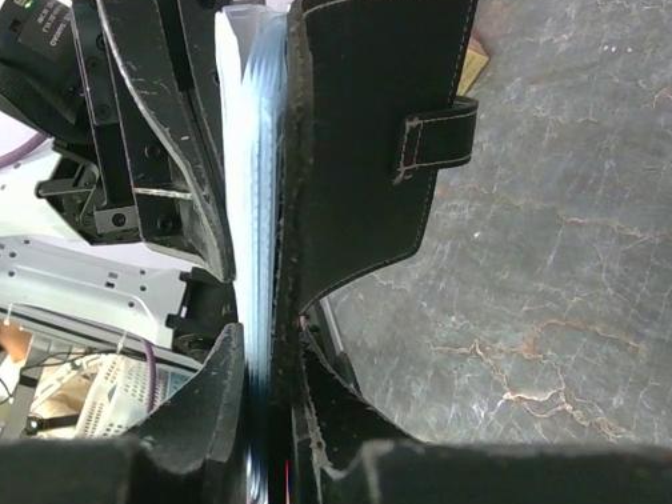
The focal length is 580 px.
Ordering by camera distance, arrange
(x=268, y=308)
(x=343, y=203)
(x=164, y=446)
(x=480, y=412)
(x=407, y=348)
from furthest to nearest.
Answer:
(x=407, y=348)
(x=480, y=412)
(x=343, y=203)
(x=268, y=308)
(x=164, y=446)

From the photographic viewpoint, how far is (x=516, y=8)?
46.3 centimetres

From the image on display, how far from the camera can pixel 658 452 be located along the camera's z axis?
0.119ft

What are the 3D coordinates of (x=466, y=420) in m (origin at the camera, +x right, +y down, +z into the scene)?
(0.074, 0.097, 0.337)

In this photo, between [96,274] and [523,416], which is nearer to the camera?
[523,416]

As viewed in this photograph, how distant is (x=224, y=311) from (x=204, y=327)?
25mm

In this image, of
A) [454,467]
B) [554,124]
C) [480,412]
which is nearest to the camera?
[454,467]

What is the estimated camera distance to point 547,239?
33.2 centimetres

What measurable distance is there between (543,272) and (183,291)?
0.325 m

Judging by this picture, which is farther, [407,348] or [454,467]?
[407,348]

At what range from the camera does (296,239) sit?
3.78 inches

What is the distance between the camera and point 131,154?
225 millimetres

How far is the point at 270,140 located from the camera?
0.092m

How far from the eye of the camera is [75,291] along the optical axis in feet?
1.617

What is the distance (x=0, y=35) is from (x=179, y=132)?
0.147 metres

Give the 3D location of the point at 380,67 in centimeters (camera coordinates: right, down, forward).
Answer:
(0.9, -4.0, 12.7)

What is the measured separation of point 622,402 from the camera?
0.250m

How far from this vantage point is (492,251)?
0.375 metres

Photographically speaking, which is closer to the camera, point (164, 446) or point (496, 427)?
point (164, 446)

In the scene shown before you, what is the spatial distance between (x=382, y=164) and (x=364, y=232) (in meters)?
0.017

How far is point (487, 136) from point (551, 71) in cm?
6.3

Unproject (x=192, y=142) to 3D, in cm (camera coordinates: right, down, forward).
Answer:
(-4.9, -3.7, 19.2)

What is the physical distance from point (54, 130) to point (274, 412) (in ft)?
0.862
